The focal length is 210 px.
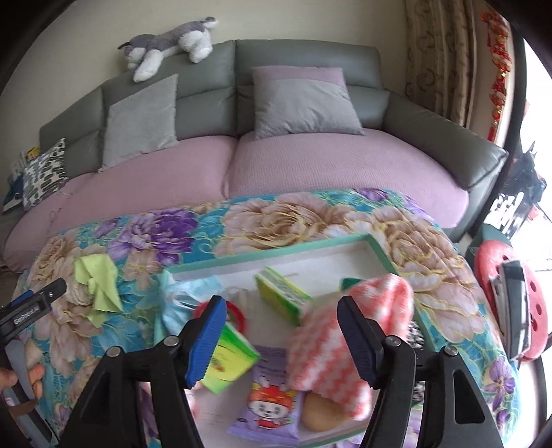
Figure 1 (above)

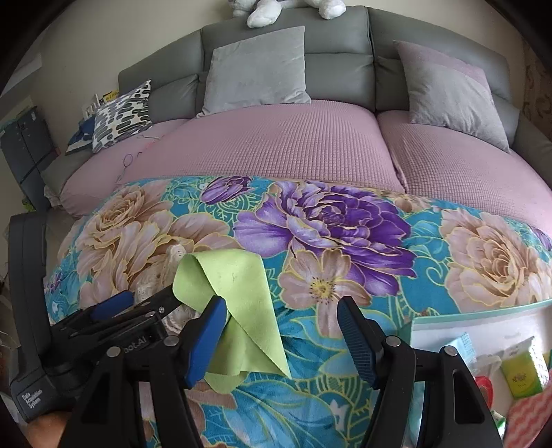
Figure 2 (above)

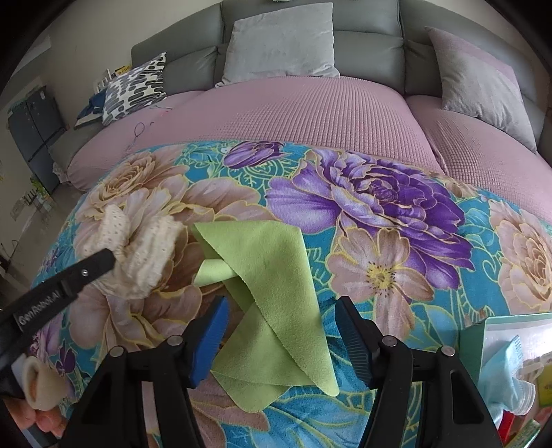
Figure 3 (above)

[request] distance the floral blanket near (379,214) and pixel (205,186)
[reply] ~181mm
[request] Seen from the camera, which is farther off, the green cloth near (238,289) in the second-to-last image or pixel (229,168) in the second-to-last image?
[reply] Pixel (229,168) in the second-to-last image
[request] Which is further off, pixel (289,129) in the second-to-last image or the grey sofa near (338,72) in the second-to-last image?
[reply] The grey sofa near (338,72) in the second-to-last image
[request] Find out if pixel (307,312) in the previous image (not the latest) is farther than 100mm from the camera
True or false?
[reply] True
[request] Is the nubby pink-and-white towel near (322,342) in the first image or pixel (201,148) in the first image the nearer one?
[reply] The nubby pink-and-white towel near (322,342) in the first image
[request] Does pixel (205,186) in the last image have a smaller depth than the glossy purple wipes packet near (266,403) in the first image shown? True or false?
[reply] False
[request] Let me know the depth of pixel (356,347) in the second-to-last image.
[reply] ~81mm
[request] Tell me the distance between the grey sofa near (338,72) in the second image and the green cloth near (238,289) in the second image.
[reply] ~813mm
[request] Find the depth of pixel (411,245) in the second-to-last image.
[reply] ~198mm
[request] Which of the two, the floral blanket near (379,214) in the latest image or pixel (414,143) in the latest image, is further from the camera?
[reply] Pixel (414,143) in the latest image
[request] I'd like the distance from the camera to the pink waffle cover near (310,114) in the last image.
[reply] ~309mm
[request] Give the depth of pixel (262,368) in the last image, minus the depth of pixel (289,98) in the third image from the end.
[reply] -527mm
